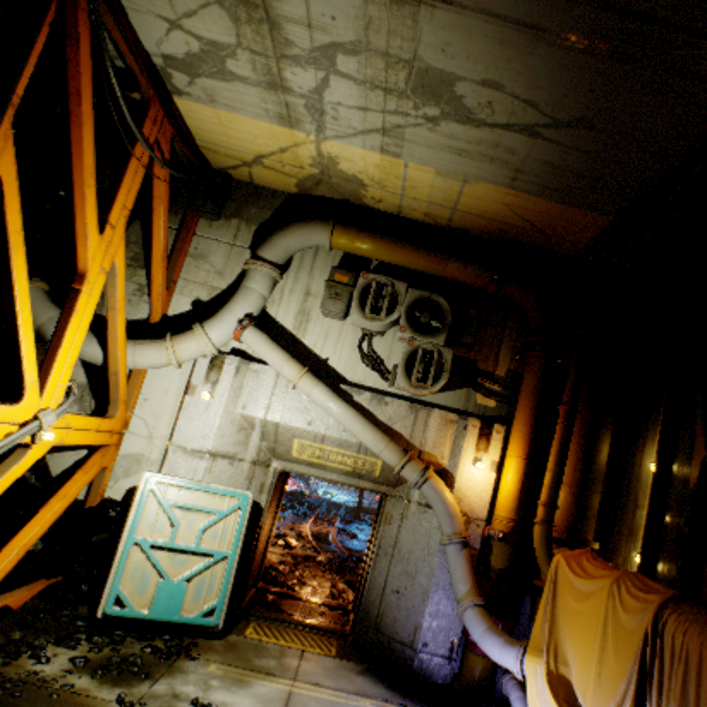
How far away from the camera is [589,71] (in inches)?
205

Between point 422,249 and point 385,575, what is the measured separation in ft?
17.8

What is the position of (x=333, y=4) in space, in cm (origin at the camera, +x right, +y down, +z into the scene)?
(-16, -339, 546)

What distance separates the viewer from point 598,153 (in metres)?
6.34

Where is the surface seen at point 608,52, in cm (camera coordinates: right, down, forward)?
(238, -279, 492)

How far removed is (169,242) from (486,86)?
6.22 m

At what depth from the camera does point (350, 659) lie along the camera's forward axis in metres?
8.28

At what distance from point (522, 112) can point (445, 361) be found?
3.99 m

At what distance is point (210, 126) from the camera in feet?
28.0

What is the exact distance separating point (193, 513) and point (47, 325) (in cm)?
350

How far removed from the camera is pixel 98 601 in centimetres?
854

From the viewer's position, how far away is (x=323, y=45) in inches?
239

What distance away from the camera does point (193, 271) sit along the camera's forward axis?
984cm

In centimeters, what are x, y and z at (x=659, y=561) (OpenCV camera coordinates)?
(427, 290, 715)

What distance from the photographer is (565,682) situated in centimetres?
607

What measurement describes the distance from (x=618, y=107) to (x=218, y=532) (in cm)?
767

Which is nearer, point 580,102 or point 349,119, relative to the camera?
point 580,102

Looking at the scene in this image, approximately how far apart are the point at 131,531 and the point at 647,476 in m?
7.65

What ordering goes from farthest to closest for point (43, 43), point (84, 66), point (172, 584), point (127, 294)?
point (127, 294) > point (172, 584) > point (84, 66) > point (43, 43)

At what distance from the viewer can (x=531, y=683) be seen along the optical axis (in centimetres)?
637

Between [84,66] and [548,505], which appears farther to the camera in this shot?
[548,505]

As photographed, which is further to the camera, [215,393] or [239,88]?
[215,393]

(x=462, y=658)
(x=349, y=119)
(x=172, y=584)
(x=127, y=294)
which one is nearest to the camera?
(x=349, y=119)
